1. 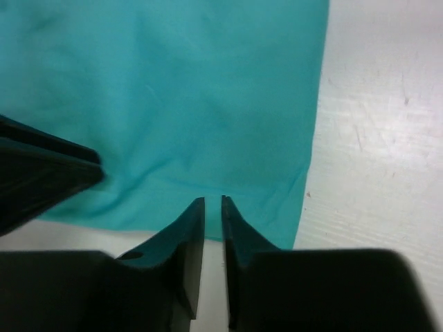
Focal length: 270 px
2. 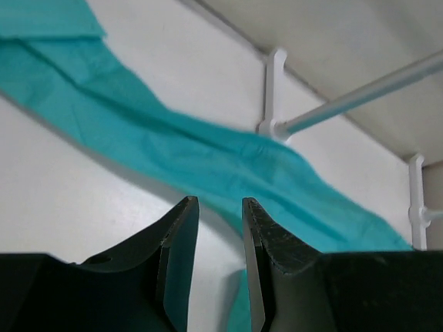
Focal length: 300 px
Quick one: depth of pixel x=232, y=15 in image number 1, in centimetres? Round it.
20
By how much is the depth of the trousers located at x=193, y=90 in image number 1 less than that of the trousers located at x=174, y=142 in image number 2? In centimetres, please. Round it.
22
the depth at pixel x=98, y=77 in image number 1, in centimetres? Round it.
23
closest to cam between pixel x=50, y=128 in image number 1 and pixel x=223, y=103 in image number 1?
pixel x=223, y=103 in image number 1
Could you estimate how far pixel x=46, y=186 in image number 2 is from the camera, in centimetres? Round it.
33
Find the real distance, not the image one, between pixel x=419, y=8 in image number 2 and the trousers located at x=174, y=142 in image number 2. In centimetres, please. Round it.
46
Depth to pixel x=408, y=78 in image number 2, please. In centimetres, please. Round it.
36
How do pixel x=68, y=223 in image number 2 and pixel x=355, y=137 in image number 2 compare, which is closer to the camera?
pixel x=68, y=223 in image number 2
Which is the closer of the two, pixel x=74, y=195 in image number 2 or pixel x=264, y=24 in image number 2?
pixel x=74, y=195 in image number 2
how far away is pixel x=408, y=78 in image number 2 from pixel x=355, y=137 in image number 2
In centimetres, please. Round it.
37
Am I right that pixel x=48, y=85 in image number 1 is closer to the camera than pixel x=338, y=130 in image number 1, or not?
No.
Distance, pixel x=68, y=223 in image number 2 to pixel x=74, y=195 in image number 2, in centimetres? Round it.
3
